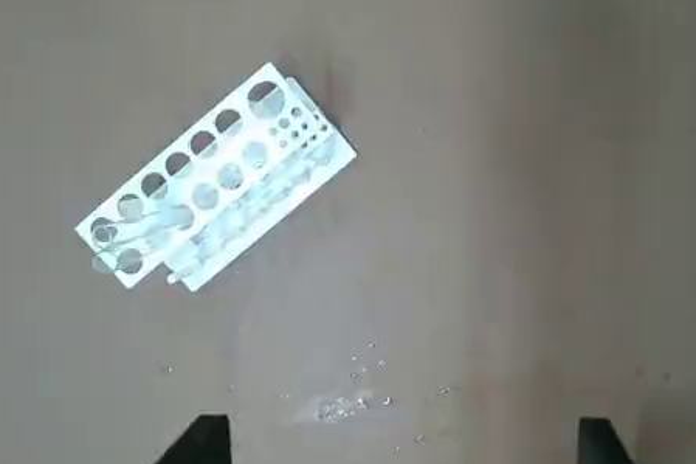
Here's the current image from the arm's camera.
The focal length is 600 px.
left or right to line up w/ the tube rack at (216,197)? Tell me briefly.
Left.
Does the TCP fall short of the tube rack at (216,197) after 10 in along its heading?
Yep
